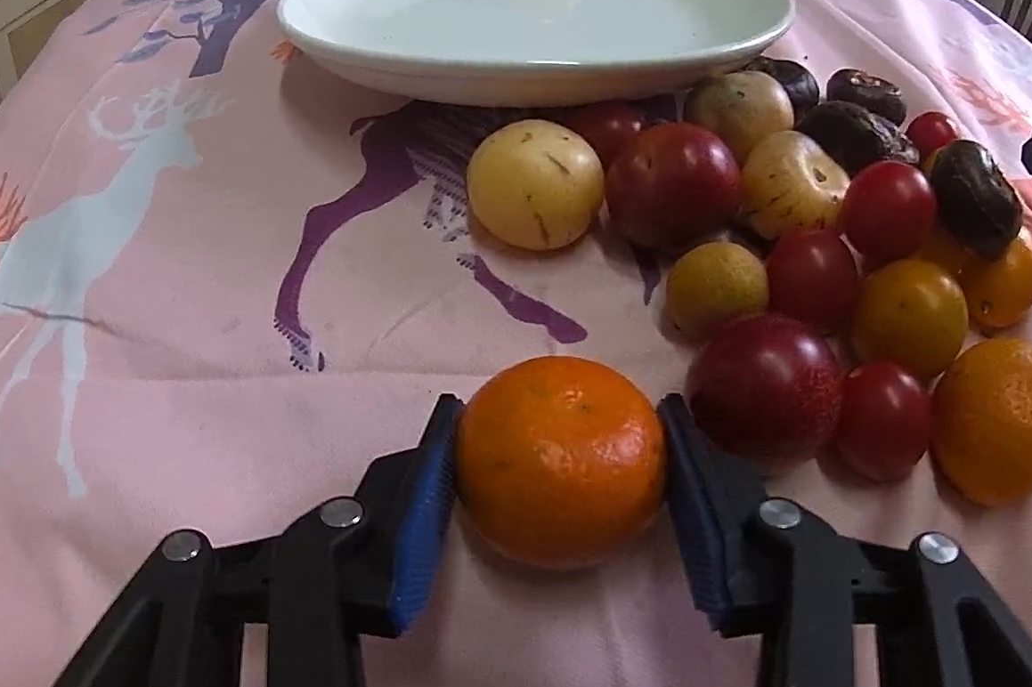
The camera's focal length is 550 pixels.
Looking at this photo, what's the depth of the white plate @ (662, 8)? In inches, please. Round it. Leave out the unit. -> 11
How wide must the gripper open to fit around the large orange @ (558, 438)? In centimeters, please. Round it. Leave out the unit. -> 4
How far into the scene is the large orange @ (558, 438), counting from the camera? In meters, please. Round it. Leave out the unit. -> 0.10
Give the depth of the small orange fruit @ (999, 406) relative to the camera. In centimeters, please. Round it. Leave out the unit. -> 10
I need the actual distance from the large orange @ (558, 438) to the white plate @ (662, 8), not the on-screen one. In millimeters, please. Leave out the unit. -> 255
